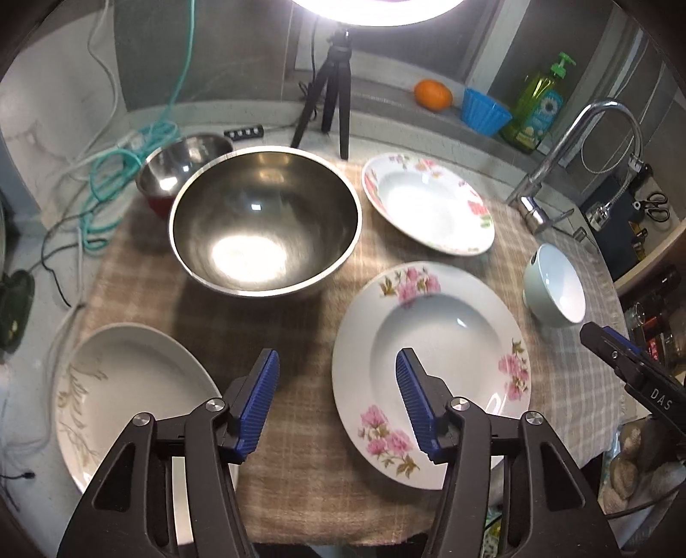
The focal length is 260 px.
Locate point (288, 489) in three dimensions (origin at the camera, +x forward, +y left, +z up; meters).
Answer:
(0.153, 0.038, -0.156)

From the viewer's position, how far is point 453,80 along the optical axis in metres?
0.411

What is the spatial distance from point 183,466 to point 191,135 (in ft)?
1.084

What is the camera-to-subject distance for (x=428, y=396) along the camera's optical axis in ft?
0.269

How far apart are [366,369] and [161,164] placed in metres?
0.295

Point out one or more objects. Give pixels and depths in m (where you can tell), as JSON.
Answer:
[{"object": "pale blue bowl", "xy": [557, 287], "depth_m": 0.267}, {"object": "soap bottle", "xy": [535, 107]}, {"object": "small steel bowl", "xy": [185, 163], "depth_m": 0.241}, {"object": "plain oval plate", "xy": [124, 404]}, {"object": "large steel bowl", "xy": [266, 223], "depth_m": 0.214}]

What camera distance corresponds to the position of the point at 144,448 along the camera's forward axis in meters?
0.049

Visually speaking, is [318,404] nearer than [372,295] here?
Yes

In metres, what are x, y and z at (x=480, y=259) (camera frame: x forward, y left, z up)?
(0.297, -0.178, 0.031)

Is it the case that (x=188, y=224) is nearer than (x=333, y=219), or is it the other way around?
(x=188, y=224)

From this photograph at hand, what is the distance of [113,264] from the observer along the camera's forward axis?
19.9 centimetres

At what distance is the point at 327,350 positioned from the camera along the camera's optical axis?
21.3 cm

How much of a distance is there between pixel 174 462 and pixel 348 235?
0.758ft

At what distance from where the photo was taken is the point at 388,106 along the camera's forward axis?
0.390 m

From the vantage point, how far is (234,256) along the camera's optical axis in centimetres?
19.7

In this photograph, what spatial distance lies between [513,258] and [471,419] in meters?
0.336

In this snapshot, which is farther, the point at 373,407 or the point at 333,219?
the point at 333,219

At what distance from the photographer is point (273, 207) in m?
0.218
